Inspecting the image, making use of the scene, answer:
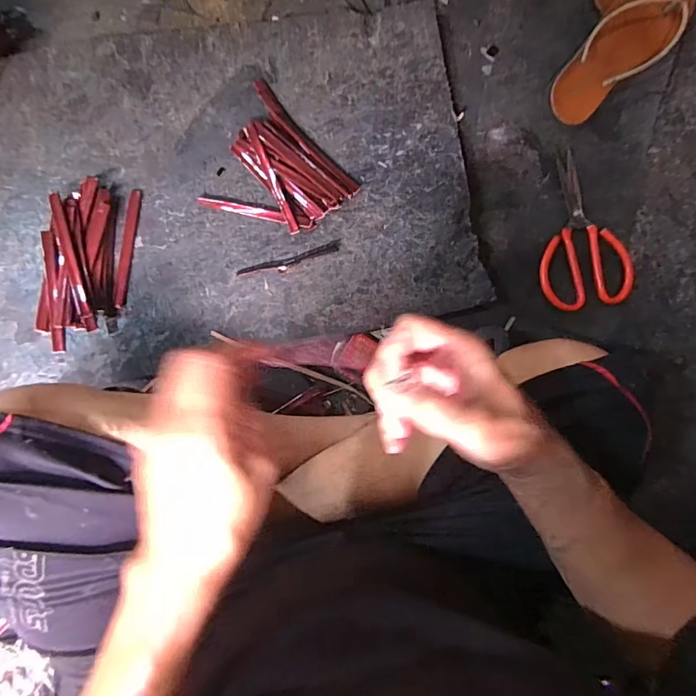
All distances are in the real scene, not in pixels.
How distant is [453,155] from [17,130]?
1.781 ft

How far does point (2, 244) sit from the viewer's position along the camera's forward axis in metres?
0.523

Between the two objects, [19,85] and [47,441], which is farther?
[19,85]

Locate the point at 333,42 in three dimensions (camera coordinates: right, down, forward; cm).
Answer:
(-1.9, -39.2, 53.6)

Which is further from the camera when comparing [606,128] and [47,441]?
[606,128]

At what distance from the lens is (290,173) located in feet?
1.737

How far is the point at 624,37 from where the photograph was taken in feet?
1.821

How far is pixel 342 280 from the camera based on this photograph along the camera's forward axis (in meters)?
0.546

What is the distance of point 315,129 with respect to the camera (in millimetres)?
543

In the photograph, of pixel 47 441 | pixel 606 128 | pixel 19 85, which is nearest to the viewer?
pixel 47 441

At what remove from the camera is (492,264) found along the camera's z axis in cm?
59.3

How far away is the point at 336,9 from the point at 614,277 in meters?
0.507

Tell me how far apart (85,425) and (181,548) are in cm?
17.6

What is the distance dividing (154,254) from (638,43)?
26.99 inches

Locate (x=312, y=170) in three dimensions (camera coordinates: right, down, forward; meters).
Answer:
(-0.045, -0.223, 0.532)

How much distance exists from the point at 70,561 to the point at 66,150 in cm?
46.3

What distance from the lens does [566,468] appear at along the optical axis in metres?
0.293

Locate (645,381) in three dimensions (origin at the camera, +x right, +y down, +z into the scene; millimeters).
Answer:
(396, 42, 591)

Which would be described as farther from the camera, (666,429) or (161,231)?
(666,429)

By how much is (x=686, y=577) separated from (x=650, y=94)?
59.6 cm

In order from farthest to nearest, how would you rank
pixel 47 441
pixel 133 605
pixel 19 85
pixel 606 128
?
pixel 606 128
pixel 19 85
pixel 47 441
pixel 133 605

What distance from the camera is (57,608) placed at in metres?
0.364

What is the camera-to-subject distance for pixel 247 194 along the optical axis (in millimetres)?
543
